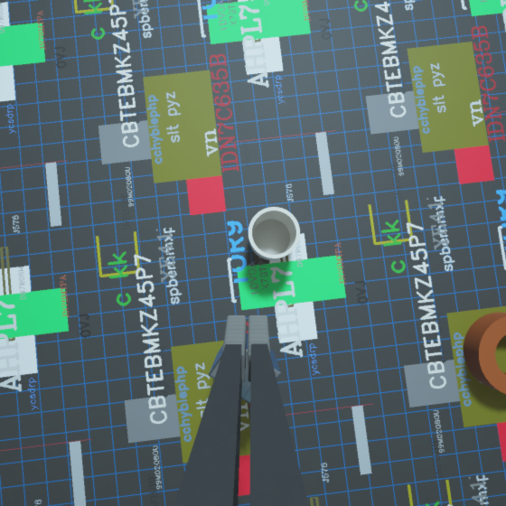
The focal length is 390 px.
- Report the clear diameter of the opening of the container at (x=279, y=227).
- roughly 0.028 m
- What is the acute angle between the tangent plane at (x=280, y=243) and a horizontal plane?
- roughly 0 deg
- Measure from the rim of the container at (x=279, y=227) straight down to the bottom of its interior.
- roughly 0.032 m
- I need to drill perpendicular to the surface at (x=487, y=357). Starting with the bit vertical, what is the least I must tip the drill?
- roughly 0 deg
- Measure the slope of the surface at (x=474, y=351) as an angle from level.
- roughly 88 deg
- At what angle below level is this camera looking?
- roughly 86 deg
